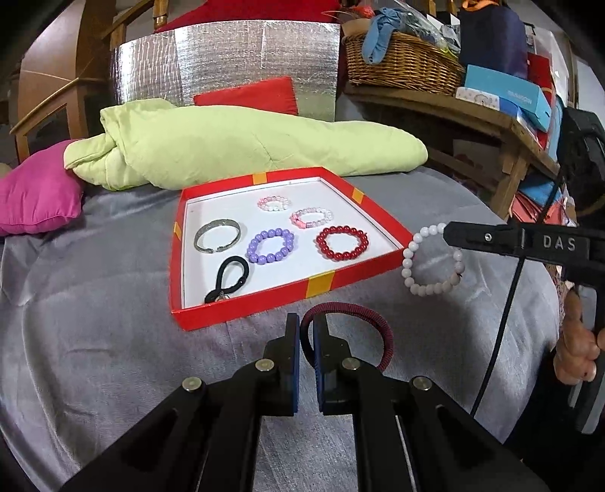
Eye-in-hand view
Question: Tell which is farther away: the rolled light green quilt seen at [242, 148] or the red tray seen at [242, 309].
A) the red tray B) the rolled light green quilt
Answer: B

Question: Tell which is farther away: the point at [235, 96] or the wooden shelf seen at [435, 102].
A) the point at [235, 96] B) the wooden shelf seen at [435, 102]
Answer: A

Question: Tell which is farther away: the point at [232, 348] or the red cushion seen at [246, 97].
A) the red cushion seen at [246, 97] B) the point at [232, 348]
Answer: A

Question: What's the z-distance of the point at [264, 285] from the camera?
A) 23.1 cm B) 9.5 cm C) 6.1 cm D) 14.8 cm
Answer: A

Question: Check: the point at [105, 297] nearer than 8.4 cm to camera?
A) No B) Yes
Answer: A

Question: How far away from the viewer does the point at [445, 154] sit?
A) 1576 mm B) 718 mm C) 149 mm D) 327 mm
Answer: B

